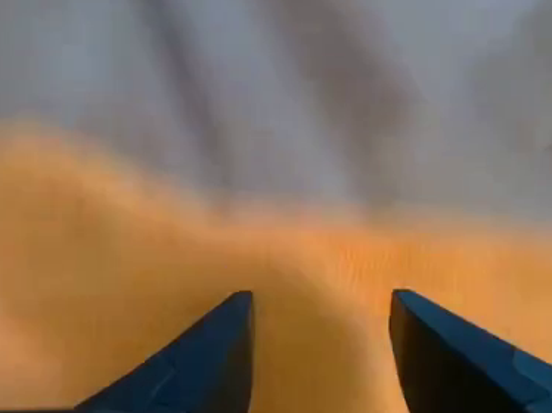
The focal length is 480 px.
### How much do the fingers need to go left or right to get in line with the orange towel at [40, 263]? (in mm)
Looks like 82 millimeters to the left.

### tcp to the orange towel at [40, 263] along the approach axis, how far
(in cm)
Estimated 3.4 centimeters.

